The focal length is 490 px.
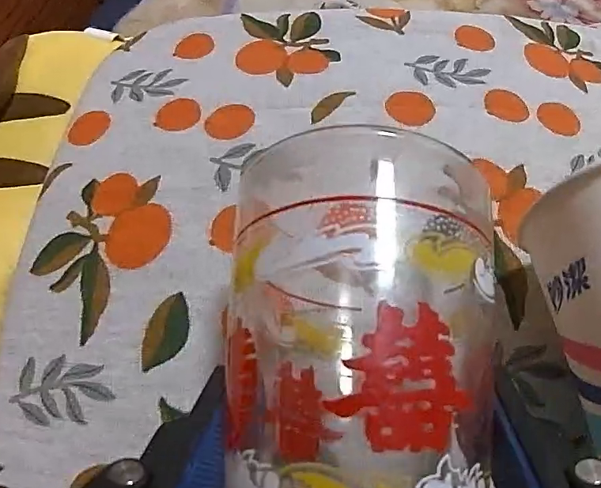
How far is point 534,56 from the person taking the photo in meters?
0.204

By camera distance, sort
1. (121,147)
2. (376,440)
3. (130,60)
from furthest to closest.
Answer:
(130,60)
(121,147)
(376,440)

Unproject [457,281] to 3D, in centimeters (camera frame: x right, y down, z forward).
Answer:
(2.9, 0.7, 8.6)

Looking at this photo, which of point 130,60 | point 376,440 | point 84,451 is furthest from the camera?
point 130,60

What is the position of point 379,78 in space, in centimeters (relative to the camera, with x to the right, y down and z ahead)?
(3.3, -7.1, 19.8)

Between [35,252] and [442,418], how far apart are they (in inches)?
5.96

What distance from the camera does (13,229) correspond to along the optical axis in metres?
0.305

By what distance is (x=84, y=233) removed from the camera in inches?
6.48

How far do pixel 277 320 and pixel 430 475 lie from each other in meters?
0.038

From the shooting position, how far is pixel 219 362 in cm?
13.8

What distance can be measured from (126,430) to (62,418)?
0.075ft

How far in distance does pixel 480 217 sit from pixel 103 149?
153mm

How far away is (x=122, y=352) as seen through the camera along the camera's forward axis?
0.141 m

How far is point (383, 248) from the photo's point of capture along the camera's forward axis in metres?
0.085

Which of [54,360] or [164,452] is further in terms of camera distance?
[54,360]

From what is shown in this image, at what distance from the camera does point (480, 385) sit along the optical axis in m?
0.084

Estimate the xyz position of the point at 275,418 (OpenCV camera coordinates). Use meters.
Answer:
(-0.005, 0.030, 0.080)

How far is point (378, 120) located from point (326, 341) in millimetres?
124

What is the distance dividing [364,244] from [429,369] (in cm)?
2.5

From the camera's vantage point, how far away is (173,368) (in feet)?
0.453

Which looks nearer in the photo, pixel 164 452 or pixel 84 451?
pixel 164 452

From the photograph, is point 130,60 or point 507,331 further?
point 130,60

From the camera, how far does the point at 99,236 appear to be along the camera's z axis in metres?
0.164
